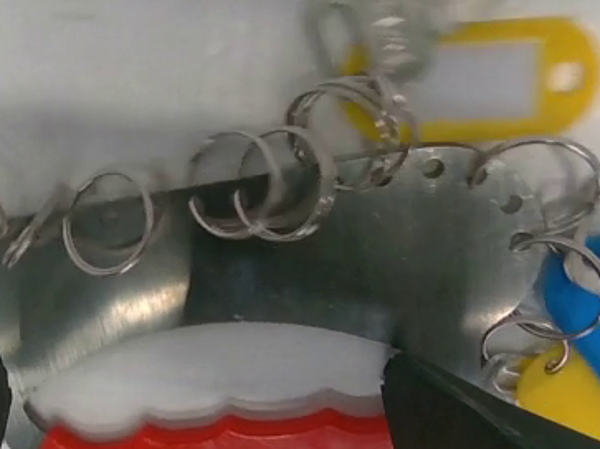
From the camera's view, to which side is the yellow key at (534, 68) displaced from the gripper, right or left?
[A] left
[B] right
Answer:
[B] right
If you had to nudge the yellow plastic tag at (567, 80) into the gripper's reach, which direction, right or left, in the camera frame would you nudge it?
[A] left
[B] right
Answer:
[A] left
